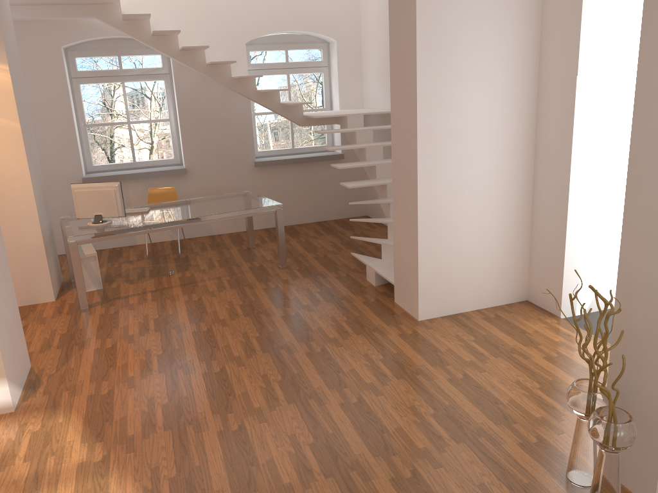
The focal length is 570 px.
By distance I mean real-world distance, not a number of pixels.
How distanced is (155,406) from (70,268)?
3.25 meters

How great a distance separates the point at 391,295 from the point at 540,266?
4.61ft

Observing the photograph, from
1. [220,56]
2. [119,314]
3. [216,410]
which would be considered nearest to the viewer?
[216,410]

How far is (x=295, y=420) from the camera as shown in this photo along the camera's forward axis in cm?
360

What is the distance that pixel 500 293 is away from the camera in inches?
204

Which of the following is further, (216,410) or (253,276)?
(253,276)

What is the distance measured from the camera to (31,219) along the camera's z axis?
5648 millimetres

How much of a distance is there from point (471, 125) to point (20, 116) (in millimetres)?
4234

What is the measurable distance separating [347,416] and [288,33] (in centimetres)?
619

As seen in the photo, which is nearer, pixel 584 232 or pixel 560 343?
pixel 560 343

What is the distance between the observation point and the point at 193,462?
10.7 feet

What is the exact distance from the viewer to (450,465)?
3109mm

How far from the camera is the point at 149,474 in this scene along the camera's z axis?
317 centimetres

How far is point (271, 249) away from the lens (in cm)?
736

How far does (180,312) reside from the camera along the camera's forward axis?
5.43m

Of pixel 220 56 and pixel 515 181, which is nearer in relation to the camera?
pixel 515 181

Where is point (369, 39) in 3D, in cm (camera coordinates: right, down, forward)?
(57, -287, 790)

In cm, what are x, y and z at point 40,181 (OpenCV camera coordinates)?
(-305, -68, 602)

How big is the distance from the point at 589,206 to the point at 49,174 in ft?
20.9

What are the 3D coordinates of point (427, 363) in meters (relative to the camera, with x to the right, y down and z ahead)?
(0.73, 0.87, 4.22)

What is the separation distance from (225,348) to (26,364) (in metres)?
1.51

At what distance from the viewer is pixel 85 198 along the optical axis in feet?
19.2

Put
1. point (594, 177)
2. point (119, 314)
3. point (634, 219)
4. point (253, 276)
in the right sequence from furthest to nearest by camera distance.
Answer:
point (253, 276) → point (119, 314) → point (594, 177) → point (634, 219)
